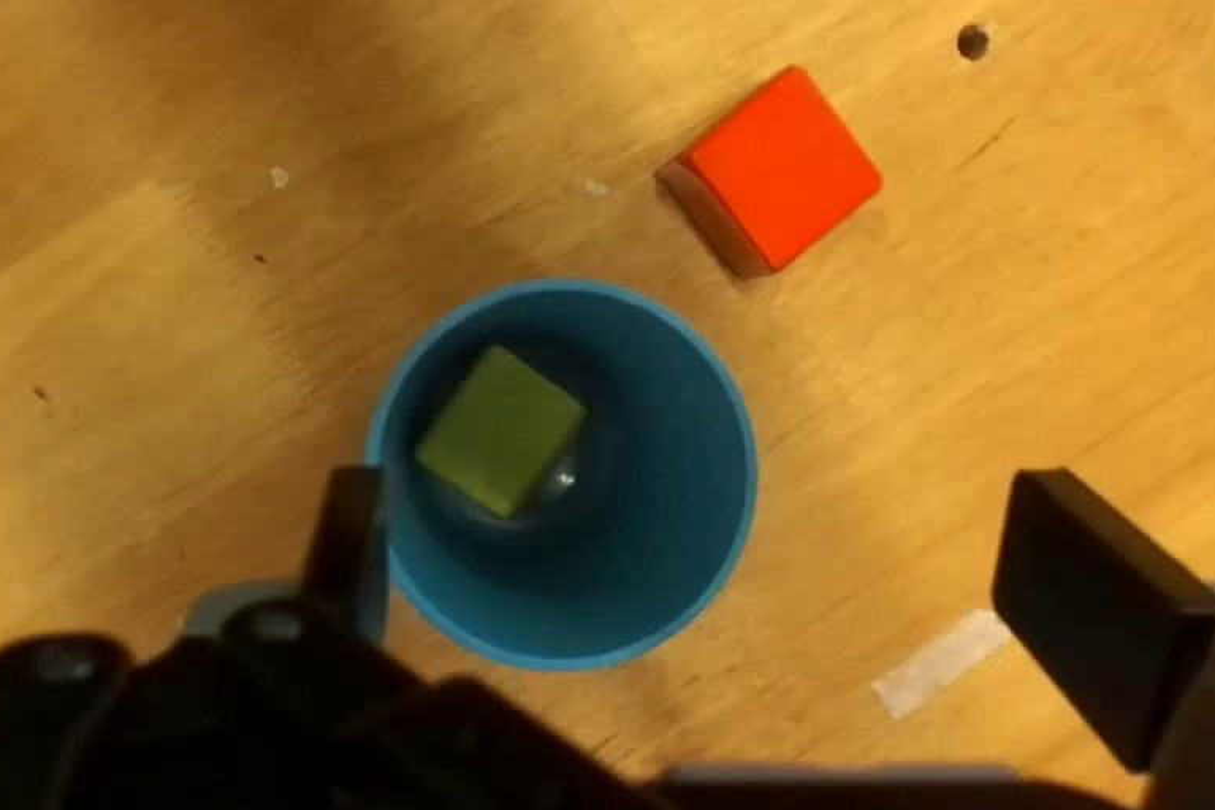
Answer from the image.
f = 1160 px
[request] If the yellow block at [502, 433] and the orange-red block at [783, 173] exchange spots in this image, where does the yellow block at [502, 433] sit relative to the orange-red block at [783, 173], right or left?
[reply] right
[request] Which way do you tap the yellow block at [502, 433], right or left in this view, to close the gap between it and the orange-red block at [783, 173]?
[reply] right
